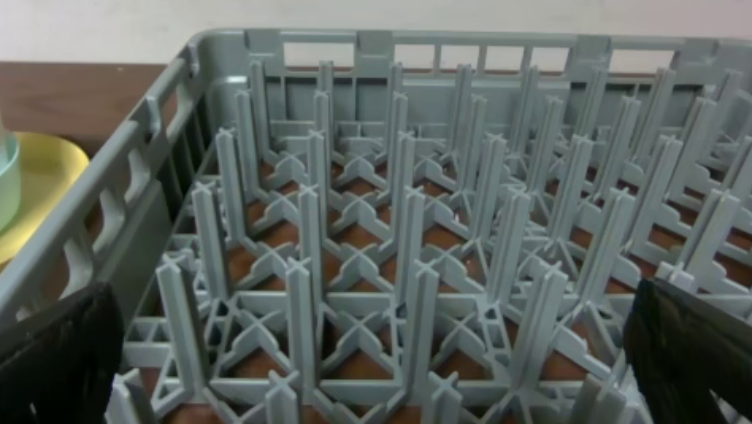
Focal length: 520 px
Moving straight along its axis, the tool tip reaches the level of the large grey plastic rack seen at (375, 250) after 20 cm.
Straight-line range from the fingertips to the plate seen at (54, 161): 41 cm.
